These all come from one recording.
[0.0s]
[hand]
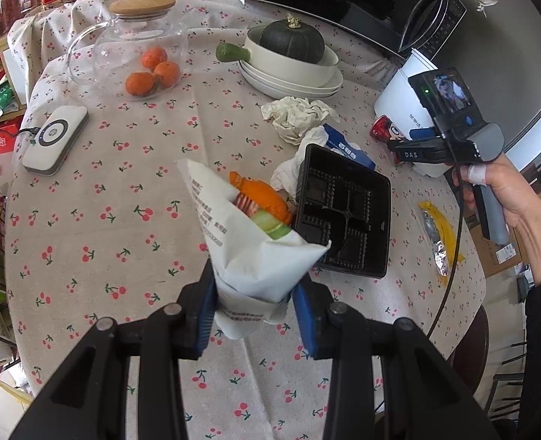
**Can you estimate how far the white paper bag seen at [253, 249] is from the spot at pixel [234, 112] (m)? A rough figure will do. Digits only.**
0.24

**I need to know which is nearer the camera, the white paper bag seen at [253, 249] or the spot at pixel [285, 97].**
white paper bag seen at [253, 249]

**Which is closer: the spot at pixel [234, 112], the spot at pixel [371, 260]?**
spot at pixel [371, 260]

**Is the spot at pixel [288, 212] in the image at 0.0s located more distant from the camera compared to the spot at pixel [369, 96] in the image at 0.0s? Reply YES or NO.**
NO

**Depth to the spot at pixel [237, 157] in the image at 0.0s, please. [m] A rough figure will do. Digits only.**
0.24

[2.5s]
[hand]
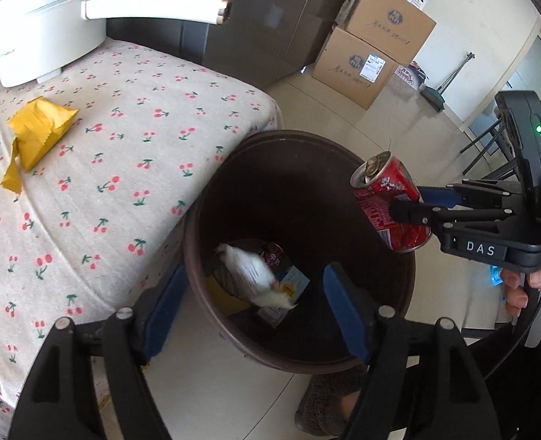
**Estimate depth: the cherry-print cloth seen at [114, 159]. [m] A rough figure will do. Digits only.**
0.14

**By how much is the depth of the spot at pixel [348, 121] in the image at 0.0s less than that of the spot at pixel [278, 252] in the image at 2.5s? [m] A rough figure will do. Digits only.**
0.09

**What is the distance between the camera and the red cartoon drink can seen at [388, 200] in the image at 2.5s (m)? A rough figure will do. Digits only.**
0.17

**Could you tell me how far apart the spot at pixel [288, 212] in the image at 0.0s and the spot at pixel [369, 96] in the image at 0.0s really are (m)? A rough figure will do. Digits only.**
0.41

